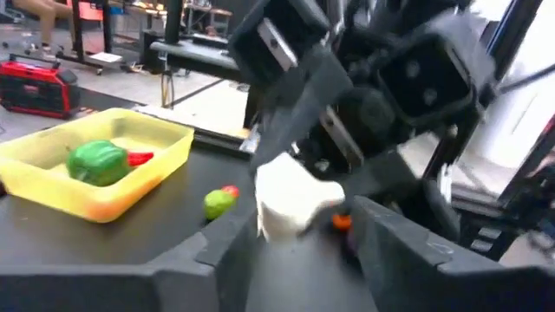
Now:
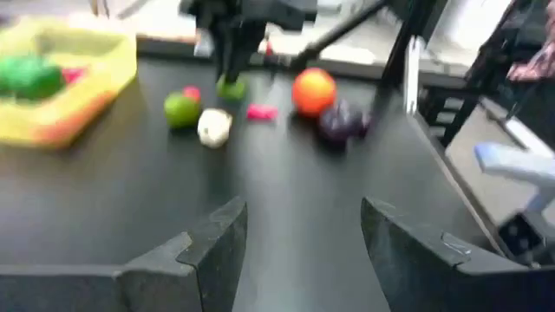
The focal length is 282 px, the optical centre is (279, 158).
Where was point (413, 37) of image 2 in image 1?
[445, 163]
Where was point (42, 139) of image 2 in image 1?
[92, 214]
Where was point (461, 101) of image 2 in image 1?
[498, 231]
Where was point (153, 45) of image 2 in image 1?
[206, 136]
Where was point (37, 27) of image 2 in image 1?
[118, 113]
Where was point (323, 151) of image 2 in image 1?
[347, 266]
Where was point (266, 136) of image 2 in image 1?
[293, 242]
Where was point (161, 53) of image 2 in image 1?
[210, 146]
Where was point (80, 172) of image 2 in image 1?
[114, 252]
